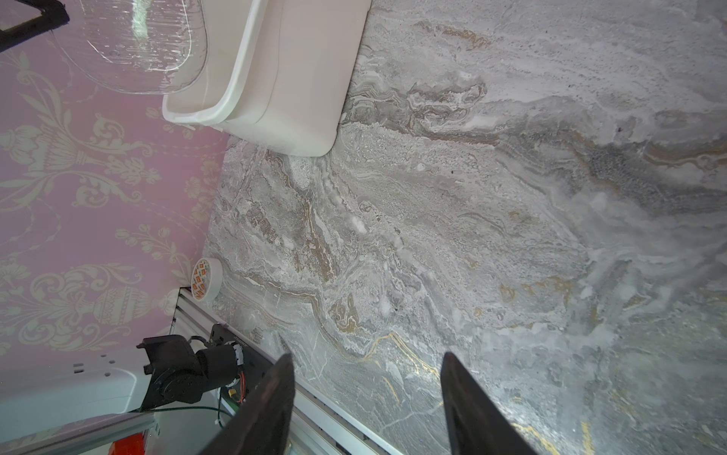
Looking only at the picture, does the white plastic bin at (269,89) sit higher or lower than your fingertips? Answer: higher
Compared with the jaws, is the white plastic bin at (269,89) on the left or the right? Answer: left
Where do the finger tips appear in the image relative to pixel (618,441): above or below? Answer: above
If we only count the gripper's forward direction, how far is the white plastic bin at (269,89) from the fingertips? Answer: 27.8 centimetres
